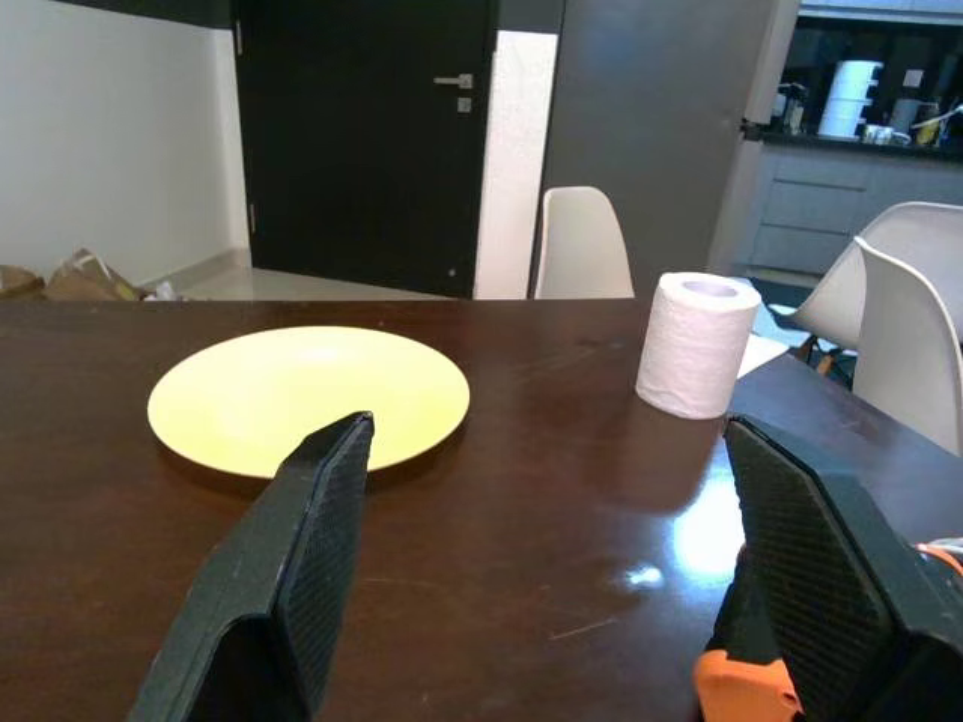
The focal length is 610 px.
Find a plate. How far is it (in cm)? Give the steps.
Position in the image: (235, 406)
Endpoints: (147, 412), (469, 388)
Apparent size = √((469 - 147)² + (412 - 388)²) = 323 px
Physical size ≈ 21.2 cm
Depth = focal length × physical size / apparent size = 610 × 21.2 / 323 = 40.0 cm
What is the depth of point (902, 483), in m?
0.406
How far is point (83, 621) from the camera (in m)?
0.258
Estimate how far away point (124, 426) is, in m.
0.395
